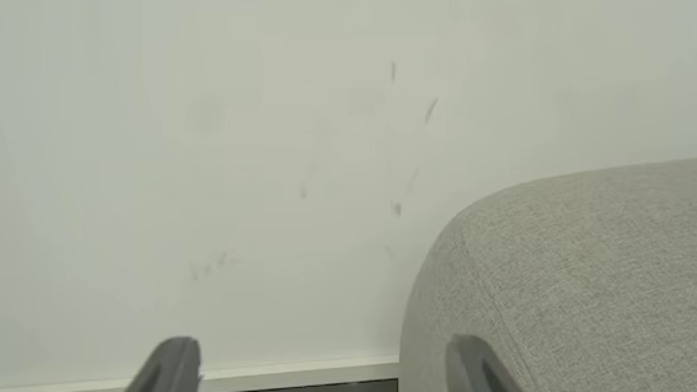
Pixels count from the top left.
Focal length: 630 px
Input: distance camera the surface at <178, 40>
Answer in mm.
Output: 543
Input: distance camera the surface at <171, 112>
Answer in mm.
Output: 564
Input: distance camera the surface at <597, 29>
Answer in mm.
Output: 558
